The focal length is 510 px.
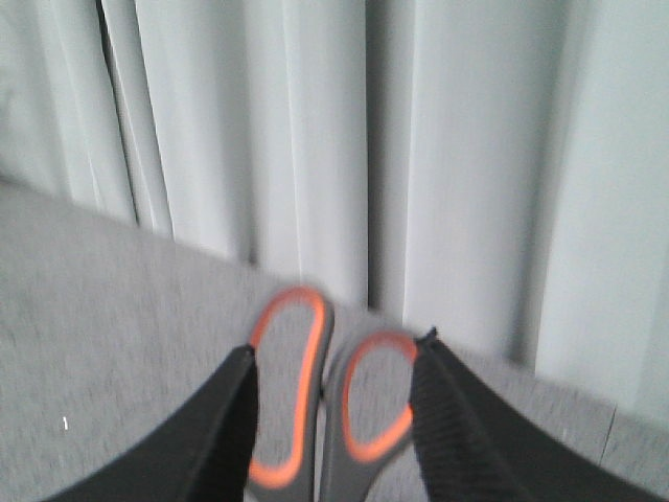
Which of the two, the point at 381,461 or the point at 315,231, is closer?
the point at 381,461

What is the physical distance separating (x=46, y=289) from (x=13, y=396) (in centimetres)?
16.4

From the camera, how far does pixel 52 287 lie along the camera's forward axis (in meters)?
0.513

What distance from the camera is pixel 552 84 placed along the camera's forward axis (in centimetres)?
35.7

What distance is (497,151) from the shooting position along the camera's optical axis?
14.75 inches

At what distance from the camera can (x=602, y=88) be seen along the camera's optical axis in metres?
0.316

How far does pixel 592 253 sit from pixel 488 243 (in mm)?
74

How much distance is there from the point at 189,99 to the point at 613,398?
44.8 cm

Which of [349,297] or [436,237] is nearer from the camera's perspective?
[436,237]

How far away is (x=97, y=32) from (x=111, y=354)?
0.368 m

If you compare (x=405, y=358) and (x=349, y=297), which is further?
(x=349, y=297)

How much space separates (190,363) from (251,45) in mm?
300

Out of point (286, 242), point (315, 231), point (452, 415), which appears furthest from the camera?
point (286, 242)

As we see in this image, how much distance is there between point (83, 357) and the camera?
16.16 inches

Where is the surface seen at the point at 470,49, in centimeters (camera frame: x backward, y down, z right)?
(-34.7, -12.8, 8.9)

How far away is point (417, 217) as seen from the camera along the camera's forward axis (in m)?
0.413

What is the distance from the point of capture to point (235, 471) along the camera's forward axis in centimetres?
8.6

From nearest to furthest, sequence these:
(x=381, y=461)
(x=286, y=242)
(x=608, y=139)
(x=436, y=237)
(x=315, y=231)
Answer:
(x=381, y=461)
(x=608, y=139)
(x=436, y=237)
(x=315, y=231)
(x=286, y=242)

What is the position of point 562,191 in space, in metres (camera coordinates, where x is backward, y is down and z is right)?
(-0.356, -0.033, 0.155)

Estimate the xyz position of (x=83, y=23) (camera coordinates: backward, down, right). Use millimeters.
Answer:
(-565, -237, -279)

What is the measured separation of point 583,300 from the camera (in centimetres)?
37.0

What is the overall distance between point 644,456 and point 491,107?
0.818 feet

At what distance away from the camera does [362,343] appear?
0.196 m
